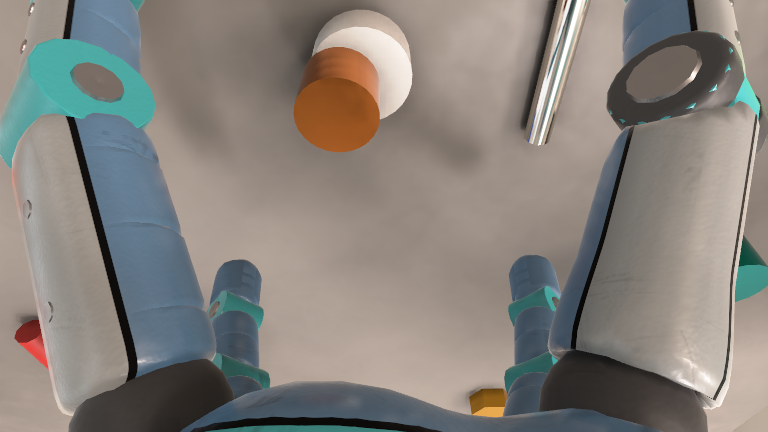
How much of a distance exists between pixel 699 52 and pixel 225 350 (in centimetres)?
12.0

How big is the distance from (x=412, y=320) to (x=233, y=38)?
0.188m

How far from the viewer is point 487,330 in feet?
0.935

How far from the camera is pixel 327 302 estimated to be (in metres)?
0.263

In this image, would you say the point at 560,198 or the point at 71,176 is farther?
the point at 560,198

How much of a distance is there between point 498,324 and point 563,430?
0.252 m

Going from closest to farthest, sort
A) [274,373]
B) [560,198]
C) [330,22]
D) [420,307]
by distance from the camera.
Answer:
[330,22] < [560,198] < [420,307] < [274,373]

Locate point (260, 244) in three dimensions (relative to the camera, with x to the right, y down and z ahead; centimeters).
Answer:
(-6.2, 1.4, 22.7)

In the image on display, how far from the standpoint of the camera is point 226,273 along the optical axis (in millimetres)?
151

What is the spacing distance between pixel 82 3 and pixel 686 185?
3.23 inches

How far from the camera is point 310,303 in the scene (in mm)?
263

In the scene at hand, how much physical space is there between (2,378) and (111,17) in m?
0.378

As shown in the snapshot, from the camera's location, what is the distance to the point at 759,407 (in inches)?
14.61

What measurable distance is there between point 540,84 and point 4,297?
0.991 feet

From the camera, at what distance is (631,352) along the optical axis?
0.144 feet

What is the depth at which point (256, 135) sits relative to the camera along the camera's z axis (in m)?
0.181

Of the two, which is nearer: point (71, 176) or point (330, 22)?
point (71, 176)

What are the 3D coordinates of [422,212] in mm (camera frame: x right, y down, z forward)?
(18, -2, 212)

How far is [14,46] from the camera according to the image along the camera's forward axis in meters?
0.155

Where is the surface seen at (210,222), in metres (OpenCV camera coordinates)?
(-0.083, 0.003, 0.216)

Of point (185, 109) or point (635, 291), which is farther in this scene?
point (185, 109)

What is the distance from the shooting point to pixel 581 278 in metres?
0.052

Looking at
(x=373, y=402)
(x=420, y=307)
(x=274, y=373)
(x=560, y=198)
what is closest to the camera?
(x=373, y=402)
